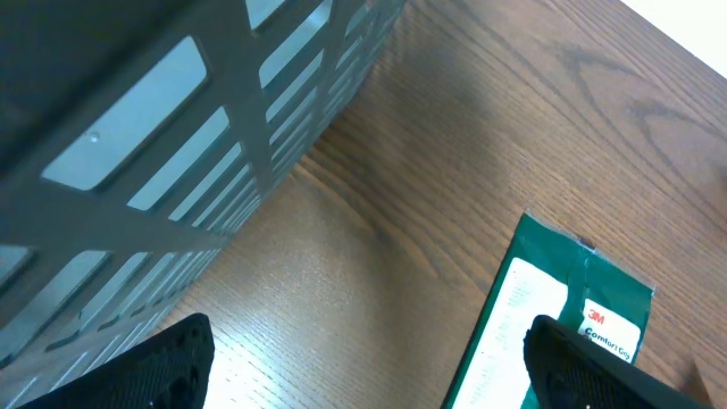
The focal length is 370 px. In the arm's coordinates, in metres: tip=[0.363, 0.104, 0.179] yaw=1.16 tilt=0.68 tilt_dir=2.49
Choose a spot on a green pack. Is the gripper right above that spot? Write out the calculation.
Green pack: pixel (559, 282)
Going straight down, the gripper lands at: (317, 299)
Offset right in the image ≈ 0.198 m
Offset up in the image ≈ 0.014 m
Image right, in the arm's axes = (cos(yaw), sin(yaw)) = (cos(1.16), sin(1.16)) = (0.399, 0.917)
Image up, in the arm's axes = (-sin(yaw), cos(yaw)) = (-0.917, 0.399)
Move = offset right × image right + offset up × image up = 0.198 × (0.399, 0.917) + 0.014 × (-0.917, 0.399) = (0.066, 0.187) m
Target = tip + move = (0.363, 0.104) + (0.066, 0.187) = (0.429, 0.291) m
Length of the move = √(0.066² + 0.187²) = 0.198 m
Lined up (within 0.02 m)? 0.198 ≥ 0.02, so no
